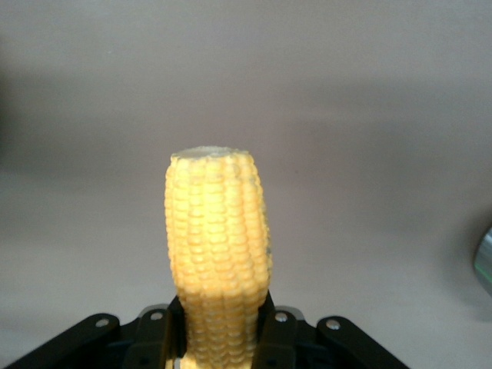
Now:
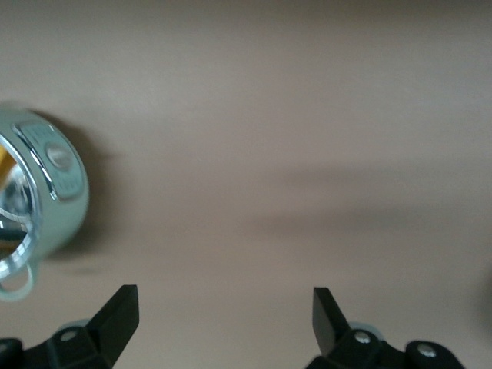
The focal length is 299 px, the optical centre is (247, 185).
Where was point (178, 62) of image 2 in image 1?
out of view
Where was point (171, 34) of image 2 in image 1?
out of view
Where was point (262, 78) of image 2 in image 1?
out of view
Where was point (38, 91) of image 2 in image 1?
out of view
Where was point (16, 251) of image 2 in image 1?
out of view
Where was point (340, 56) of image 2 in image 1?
out of view
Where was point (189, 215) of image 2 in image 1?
[104, 134]
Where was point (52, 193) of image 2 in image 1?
out of view
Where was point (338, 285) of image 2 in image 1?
[289, 228]
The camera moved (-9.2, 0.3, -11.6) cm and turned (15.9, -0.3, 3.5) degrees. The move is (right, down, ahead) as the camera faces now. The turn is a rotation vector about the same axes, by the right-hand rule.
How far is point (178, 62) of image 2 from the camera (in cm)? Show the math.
Same point in image 1: out of view, so can't triangulate
Depth ≈ 47.5 cm
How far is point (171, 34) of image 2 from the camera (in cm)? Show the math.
Same point in image 1: out of view, so can't triangulate
Depth ≈ 46.7 cm
